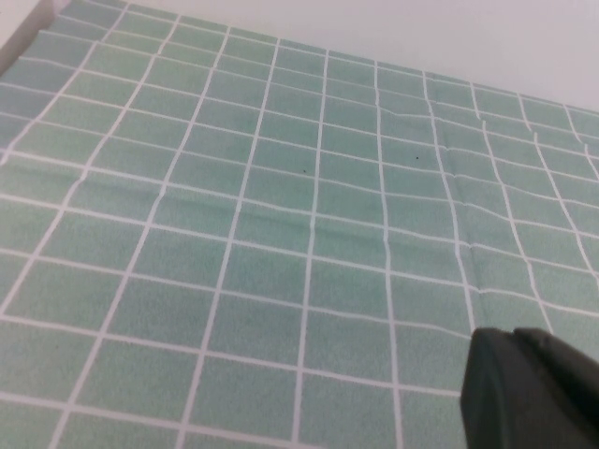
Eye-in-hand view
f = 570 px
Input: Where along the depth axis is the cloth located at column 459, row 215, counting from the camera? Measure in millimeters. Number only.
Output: 420
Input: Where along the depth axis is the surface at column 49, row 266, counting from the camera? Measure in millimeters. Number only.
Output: 308
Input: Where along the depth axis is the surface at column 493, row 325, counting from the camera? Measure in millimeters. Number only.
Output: 343
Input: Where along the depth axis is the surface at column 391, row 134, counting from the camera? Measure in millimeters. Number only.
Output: 489
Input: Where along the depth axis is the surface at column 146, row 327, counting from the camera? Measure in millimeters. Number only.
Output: 290
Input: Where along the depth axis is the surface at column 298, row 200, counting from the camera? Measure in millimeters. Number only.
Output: 392
